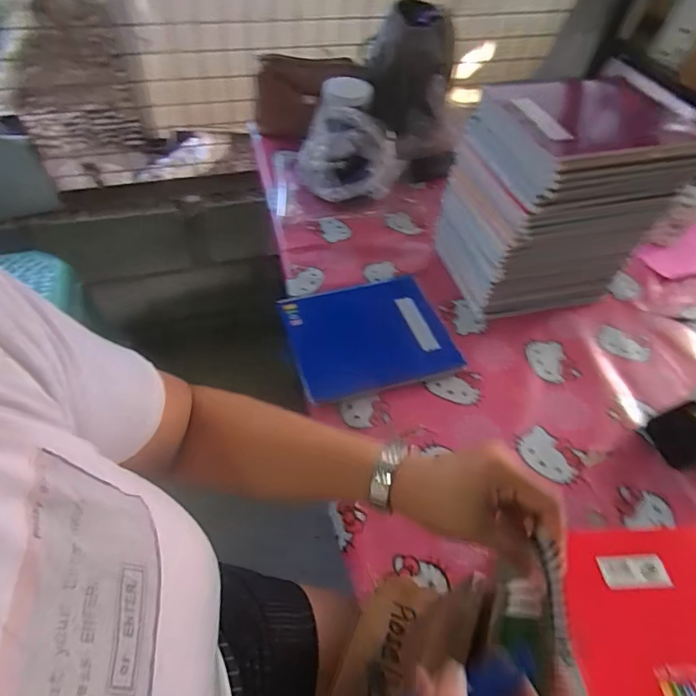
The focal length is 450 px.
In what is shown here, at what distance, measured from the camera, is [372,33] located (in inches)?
40.79

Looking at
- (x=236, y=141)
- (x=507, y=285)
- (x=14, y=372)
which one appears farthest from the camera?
(x=236, y=141)

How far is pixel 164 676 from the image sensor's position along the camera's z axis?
0.229m

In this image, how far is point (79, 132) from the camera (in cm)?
102.3

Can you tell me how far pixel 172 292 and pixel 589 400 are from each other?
3.740 feet

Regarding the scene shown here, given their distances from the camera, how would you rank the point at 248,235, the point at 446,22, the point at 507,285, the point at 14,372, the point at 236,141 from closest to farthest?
the point at 14,372
the point at 507,285
the point at 446,22
the point at 236,141
the point at 248,235

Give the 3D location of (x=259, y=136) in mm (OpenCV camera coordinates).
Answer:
(-212, -507, 1071)

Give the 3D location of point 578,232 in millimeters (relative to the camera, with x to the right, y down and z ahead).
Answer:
(332, -168, 677)

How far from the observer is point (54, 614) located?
197 mm

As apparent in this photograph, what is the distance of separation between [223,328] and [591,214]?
41.93 inches

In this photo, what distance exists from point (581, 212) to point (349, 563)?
1.803ft

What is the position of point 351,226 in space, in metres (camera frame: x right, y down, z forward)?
(0.005, -0.243, 0.904)

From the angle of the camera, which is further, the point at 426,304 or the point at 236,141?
the point at 236,141

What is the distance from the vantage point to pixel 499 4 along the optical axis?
3.626 ft

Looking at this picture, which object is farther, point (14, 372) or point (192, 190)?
point (192, 190)

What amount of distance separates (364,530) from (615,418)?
406mm

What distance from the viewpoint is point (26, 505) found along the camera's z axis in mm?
200

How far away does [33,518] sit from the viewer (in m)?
0.202

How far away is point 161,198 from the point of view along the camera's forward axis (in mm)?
1206

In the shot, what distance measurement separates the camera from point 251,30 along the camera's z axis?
96.4 cm

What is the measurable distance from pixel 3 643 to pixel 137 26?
1090 millimetres

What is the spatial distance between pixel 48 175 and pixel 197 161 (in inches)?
13.87

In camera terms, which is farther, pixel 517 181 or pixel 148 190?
pixel 148 190
